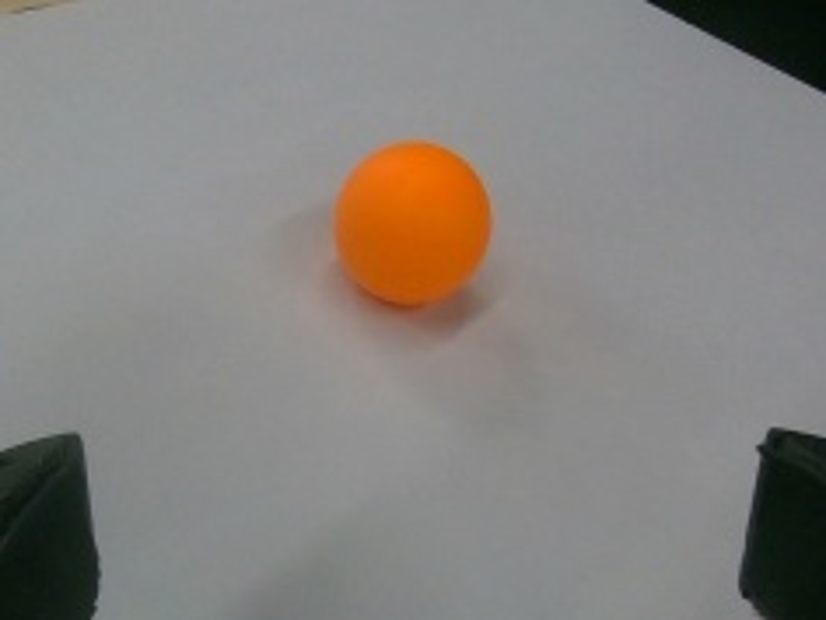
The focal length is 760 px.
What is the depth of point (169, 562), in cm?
14.7
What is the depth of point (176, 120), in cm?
24.0
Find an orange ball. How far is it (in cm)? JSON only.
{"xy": [411, 215], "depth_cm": 17.8}
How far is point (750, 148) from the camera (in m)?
0.294
